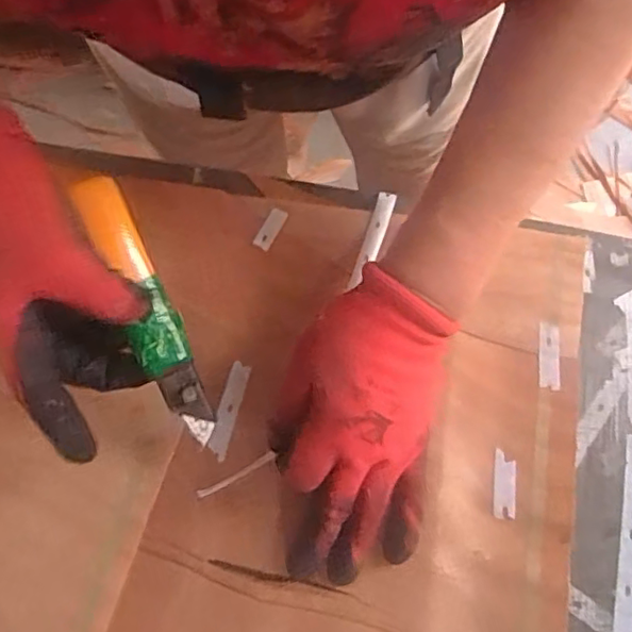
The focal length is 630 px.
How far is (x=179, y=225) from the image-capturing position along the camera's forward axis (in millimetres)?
471

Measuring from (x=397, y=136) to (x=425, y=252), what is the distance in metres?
0.290

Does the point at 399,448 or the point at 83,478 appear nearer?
the point at 399,448

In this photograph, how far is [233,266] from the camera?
0.465 m

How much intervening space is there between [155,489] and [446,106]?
41.3 centimetres

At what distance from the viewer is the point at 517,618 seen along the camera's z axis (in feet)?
1.192

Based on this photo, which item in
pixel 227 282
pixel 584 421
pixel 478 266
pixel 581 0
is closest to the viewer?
pixel 581 0

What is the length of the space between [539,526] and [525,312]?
140mm

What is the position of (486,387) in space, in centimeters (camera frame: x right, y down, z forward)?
(11.4, 4.8, 41.4)

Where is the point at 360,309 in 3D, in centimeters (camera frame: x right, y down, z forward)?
(2.5, -0.4, 35.5)

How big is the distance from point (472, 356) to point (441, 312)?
84 mm

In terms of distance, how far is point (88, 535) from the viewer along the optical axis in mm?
407

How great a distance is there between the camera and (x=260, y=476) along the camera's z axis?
402 millimetres

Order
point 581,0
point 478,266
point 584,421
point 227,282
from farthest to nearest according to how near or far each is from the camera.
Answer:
point 227,282 > point 584,421 > point 478,266 > point 581,0

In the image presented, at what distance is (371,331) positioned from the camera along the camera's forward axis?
0.347m

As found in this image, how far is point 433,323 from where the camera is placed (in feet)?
1.163

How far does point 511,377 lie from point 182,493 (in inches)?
8.94

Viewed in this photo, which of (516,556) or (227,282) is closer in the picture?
(516,556)

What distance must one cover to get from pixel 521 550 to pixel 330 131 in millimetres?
1156

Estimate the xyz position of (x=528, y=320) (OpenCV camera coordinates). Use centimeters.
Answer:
(14.6, 0.3, 42.4)

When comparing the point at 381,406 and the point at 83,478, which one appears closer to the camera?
the point at 381,406

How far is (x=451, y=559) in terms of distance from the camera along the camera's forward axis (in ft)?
1.242

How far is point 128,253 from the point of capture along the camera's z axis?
37.1cm
